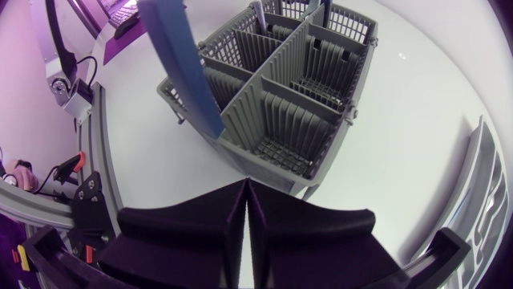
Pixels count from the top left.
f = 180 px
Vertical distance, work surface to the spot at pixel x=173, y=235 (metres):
0.18
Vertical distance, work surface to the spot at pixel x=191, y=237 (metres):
0.18
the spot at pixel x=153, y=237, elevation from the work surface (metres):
0.18
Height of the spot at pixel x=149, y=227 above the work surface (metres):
0.18
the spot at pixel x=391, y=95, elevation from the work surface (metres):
0.00
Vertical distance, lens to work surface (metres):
0.22
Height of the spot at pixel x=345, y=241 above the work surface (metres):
0.17
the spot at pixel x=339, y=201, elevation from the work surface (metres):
0.00
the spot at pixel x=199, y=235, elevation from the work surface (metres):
0.18
